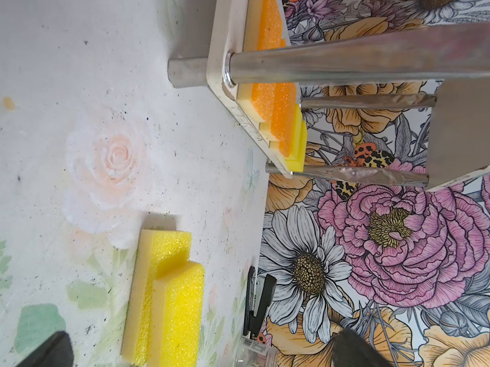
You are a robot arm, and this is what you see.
[request] If I wanted my jaws lined up with the yellow sponge at 178,289, how far would I slide sideways? Roughly is fine.
[reply] Left by 1in.
[request] Camera-to-yellow sponge at 178,289 range? Roughly is fine.
[reply] 10in.
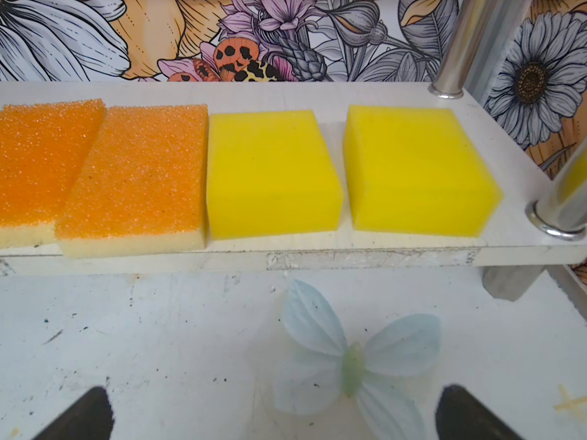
[request] If I wanted my jaws lined up with the yellow rectangular foam sponge at 421,183, how far would I slide sideways? Roughly is fine.
[reply] Right by 3in.
[request] Camera-to-yellow rectangular foam sponge at 421,183 range? Roughly is fine.
[reply] 7in.
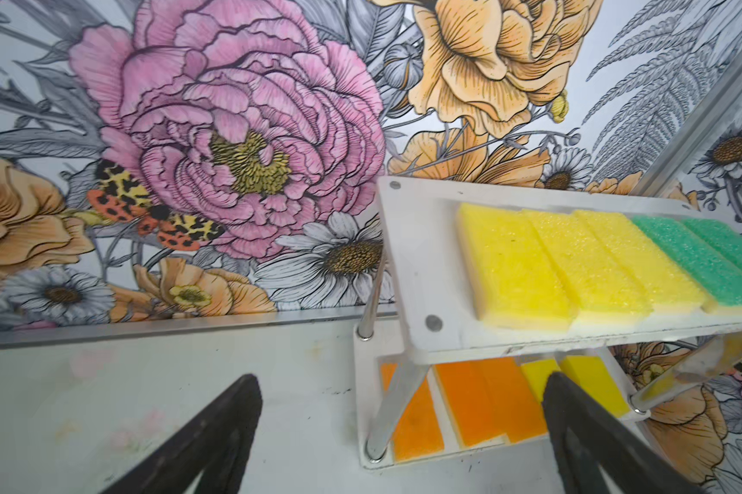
[request] If I wanted my jaws lined up with the yellow rectangular foam sponge at 516,282, how far would I slide sideways? Roughly is fine.
[reply] Right by 3in.
[request] Camera-to-green-topped sponge at 735,293 range? Roughly is fine.
[reply] 11in.
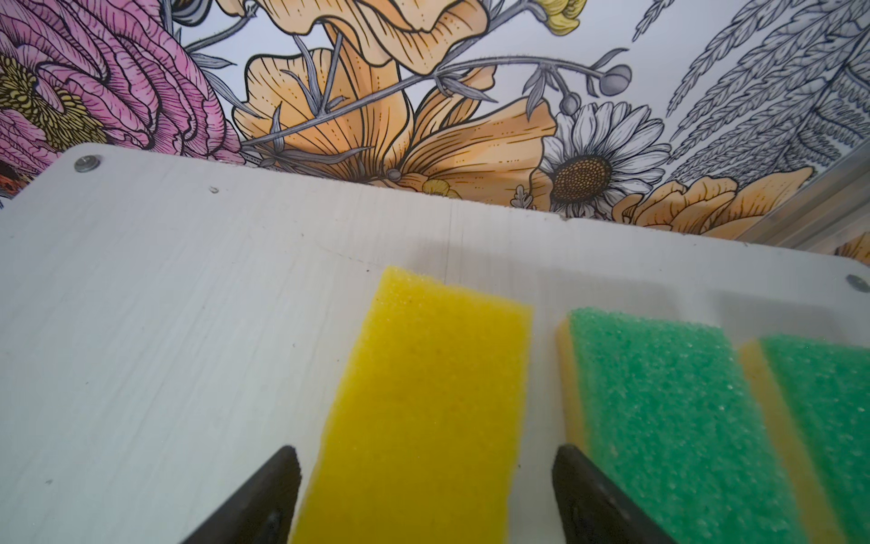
[request] If I wanted my jaws lined up with the green sponge at 663,418, how far would I slide sideways? Roughly is fine.
[reply] Right by 3in.
[request] Camera-to-green sponge at 663,418 range? Roughly is fine.
[reply] 4in.
